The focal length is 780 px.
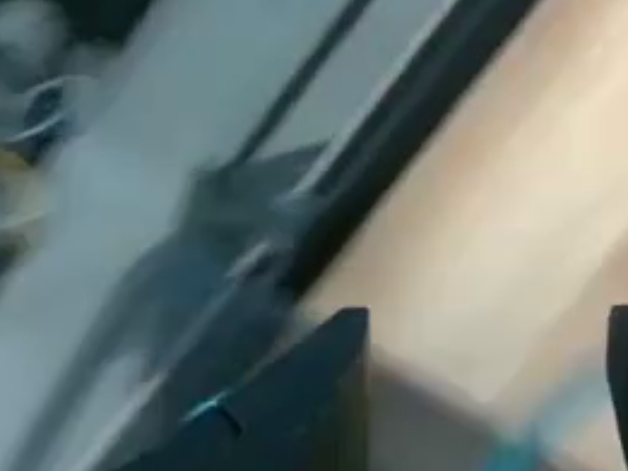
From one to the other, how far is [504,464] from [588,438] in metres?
0.028

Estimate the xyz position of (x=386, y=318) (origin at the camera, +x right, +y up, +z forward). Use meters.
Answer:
(0.028, -0.031, 0.294)

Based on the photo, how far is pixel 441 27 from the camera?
0.319m

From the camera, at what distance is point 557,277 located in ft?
0.830

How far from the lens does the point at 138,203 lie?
2112mm

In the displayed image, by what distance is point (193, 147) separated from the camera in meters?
2.058

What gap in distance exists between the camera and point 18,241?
2442mm

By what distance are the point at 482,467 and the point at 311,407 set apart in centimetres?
18.3

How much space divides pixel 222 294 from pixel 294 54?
1690 millimetres

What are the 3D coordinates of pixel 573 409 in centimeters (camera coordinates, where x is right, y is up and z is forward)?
(7.9, -5.3, 23.1)

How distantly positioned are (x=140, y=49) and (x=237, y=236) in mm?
2292

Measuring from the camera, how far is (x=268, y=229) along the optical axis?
319 mm

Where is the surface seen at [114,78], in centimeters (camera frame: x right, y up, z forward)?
(-61.4, 49.5, 252.0)

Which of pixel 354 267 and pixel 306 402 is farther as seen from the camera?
pixel 354 267

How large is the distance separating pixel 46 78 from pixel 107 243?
0.972 metres

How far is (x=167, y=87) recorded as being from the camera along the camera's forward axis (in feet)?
7.483

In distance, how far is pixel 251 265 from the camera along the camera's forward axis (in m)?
0.318

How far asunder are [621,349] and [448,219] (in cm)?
20.0

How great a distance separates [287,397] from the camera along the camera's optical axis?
0.078 meters

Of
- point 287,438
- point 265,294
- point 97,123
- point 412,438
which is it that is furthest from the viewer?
point 97,123

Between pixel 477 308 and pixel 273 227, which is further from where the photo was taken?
pixel 273 227

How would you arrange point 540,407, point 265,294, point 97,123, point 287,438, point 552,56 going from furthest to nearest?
point 97,123 → point 265,294 → point 552,56 → point 540,407 → point 287,438
